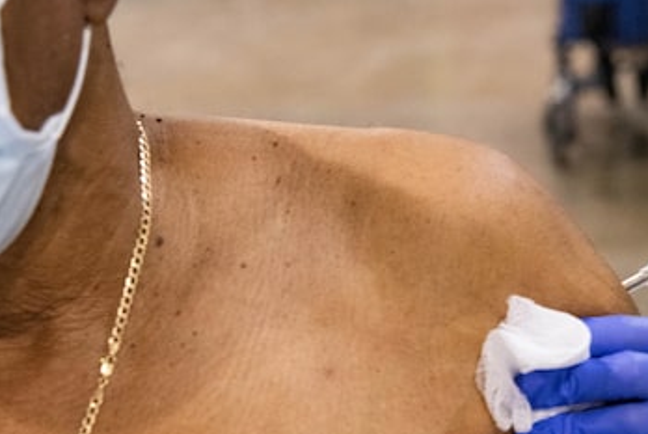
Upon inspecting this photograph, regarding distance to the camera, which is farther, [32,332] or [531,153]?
[531,153]

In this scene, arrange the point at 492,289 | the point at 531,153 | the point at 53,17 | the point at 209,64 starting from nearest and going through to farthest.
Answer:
the point at 53,17
the point at 492,289
the point at 531,153
the point at 209,64

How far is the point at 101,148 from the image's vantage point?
98cm

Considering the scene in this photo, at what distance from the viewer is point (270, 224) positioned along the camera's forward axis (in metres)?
1.06

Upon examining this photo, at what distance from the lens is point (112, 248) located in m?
1.01

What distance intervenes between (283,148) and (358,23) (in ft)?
20.5

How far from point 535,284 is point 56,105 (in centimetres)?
35

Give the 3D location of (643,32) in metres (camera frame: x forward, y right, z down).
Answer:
(4.52, 0.96, -0.56)

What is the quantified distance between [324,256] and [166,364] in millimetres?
131

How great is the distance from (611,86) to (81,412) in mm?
4099

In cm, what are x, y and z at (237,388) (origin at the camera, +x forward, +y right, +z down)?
(101, -6, 11)

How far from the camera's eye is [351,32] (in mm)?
6998

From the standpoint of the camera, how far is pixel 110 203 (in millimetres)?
1000

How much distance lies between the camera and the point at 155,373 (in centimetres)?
102

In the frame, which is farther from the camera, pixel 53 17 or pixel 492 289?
pixel 492 289

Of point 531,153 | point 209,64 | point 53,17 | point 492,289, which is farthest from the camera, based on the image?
point 209,64

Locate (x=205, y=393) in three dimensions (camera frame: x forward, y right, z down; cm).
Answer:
(101, -8, 12)

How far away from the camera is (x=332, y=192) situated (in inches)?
42.2

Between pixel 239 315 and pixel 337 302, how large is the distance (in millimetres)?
68

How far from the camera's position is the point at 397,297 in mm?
1036

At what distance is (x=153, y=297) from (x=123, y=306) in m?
0.02

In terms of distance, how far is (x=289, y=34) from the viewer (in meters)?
7.09

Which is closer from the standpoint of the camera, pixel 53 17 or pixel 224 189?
pixel 53 17
